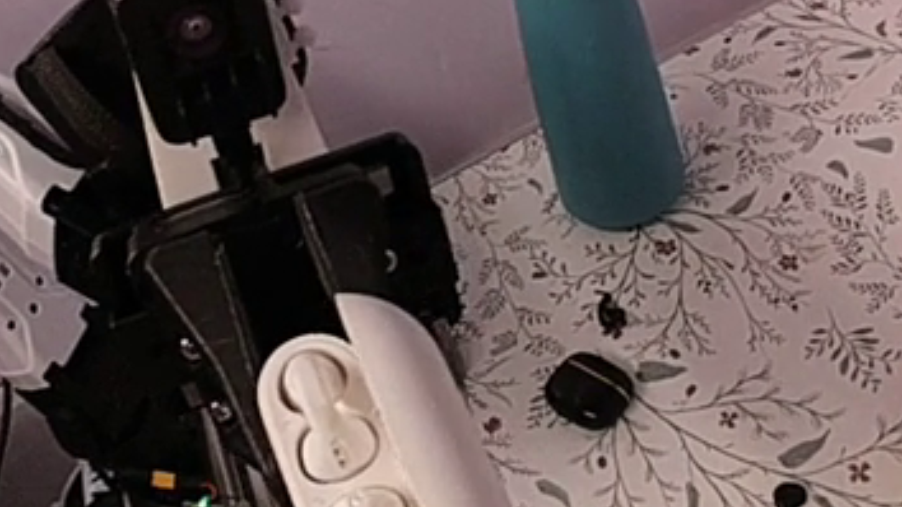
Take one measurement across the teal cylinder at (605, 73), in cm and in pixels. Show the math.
True size ~ 8.5 cm
Edge pixels: (533, 94), (656, 59)
Apparent size = sqrt((656 - 533)**2 + (94 - 59)**2) = 128 px
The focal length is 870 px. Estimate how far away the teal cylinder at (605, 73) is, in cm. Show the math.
Distance from the camera = focal length * true size / apparent size = 870 * 8.5 / 128 = 57.8 cm
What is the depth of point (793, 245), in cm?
58.8
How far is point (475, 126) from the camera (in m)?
0.798
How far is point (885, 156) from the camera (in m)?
0.629
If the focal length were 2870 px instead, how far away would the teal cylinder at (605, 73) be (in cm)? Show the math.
Distance from the camera = focal length * true size / apparent size = 2870 * 8.5 / 128 = 190.6 cm
